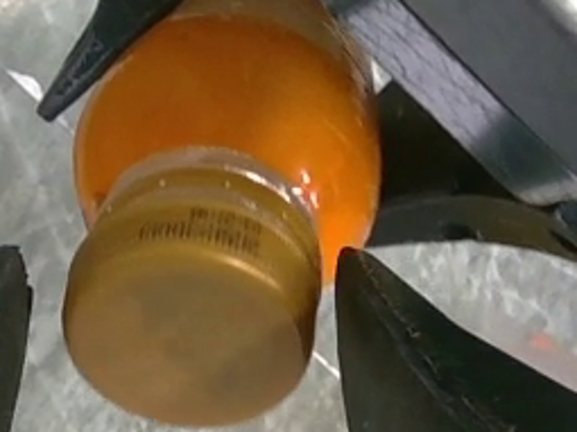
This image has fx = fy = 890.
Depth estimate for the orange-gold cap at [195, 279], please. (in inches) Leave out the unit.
5.1
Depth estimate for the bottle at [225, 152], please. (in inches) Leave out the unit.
5.9
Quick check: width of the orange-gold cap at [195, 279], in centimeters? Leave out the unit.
3.7
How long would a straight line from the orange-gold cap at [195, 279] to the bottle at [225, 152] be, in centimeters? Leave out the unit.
2.8
